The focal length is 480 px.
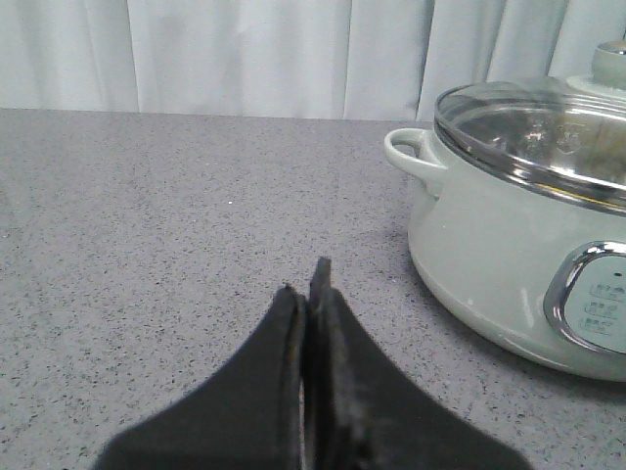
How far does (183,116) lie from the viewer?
0.753 meters

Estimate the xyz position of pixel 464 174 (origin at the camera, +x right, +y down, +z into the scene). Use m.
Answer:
(0.097, -0.025, 0.310)

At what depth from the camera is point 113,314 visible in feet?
1.197

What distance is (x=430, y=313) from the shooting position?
37.5cm

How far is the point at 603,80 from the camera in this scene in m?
0.315

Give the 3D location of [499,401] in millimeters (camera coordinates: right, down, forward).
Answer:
(117, 119, 306)

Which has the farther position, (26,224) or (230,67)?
(230,67)

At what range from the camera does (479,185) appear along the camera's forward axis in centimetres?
30.0

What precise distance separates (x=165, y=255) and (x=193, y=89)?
38.5cm

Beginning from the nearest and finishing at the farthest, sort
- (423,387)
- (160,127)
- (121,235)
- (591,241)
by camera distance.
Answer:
(591,241) < (423,387) < (121,235) < (160,127)

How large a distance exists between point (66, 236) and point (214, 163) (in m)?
0.205

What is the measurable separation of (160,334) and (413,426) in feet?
1.038

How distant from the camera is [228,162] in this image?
24.04 inches

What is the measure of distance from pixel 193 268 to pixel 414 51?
0.479 metres

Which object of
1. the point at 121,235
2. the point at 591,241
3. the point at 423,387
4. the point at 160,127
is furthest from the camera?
the point at 160,127

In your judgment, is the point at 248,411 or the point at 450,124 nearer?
the point at 248,411

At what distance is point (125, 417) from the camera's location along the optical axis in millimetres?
289

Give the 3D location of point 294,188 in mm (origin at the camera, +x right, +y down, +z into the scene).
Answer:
(-22, -29, 553)

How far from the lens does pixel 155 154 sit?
624mm

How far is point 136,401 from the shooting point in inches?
11.75

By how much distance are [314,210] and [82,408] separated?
28.6 centimetres

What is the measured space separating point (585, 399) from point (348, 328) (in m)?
0.286

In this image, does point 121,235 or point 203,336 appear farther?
point 121,235
